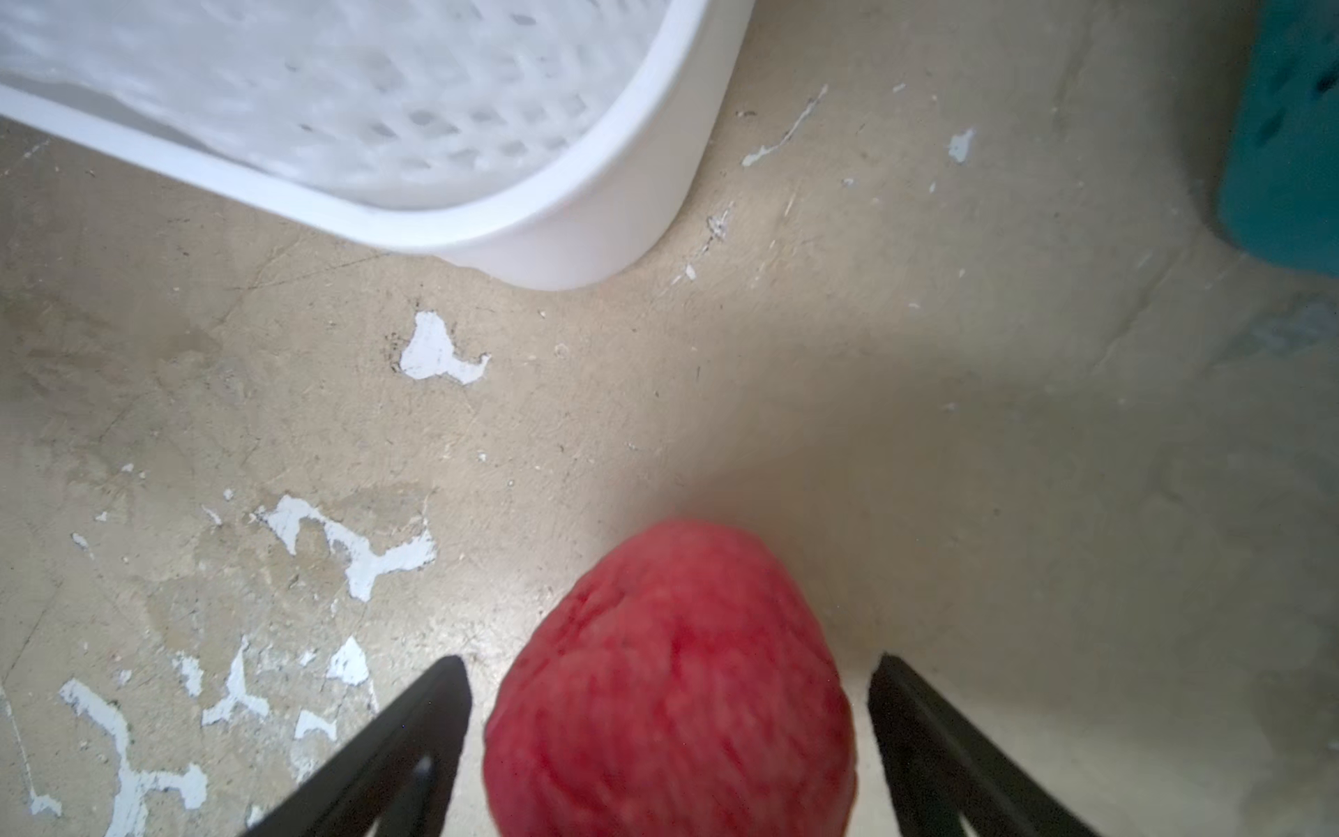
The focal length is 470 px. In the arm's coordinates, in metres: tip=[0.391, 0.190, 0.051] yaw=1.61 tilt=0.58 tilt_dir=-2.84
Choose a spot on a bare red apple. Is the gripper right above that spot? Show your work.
Bare red apple: pixel (674, 710)
Spot straight below the gripper: (669, 685)
Offset right in the image ≈ 0.005 m
Offset up in the image ≈ 0.008 m, ignoring height (the point only appears below the landing spot because of the viewpoint)
Image right, in the arm's axes = (cos(yaw), sin(yaw)) = (cos(1.61), sin(1.61)) = (-0.039, 0.999)
Image up, in the arm's axes = (-sin(yaw), cos(yaw)) = (-0.999, -0.039)
Move = offset right × image right + offset up × image up = 0.005 × (-0.039, 0.999) + 0.008 × (-0.999, -0.039) = (-0.008, 0.005) m
Goal = tip + move = (0.391, 0.190) + (-0.008, 0.005) = (0.383, 0.195) m
Distance to move = √((-0.008)² + 0.005²) = 0.009 m
Lined up (within 0.02 m)? 0.009 < 0.02, so yes
